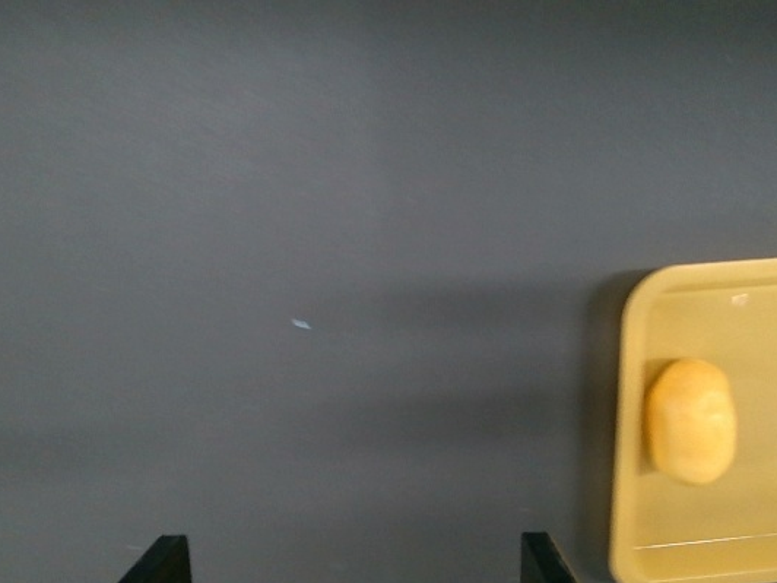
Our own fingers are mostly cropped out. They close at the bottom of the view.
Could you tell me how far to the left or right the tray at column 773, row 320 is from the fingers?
right: 29.4 cm
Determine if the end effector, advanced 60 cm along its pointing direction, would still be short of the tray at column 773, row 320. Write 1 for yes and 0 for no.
0
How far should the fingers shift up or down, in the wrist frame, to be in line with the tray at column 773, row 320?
up: 6.7 cm
